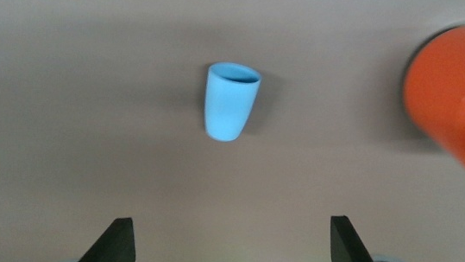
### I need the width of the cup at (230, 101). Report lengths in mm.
Best guess: 75 mm.

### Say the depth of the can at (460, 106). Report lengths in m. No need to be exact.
It's about 0.37 m away.

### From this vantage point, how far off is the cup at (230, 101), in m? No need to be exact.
0.49 m, roughly.

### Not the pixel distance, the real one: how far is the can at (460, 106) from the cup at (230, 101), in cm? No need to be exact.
Approximately 29 cm.

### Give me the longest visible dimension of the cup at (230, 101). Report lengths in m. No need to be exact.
I make the cup at (230, 101) about 0.13 m.

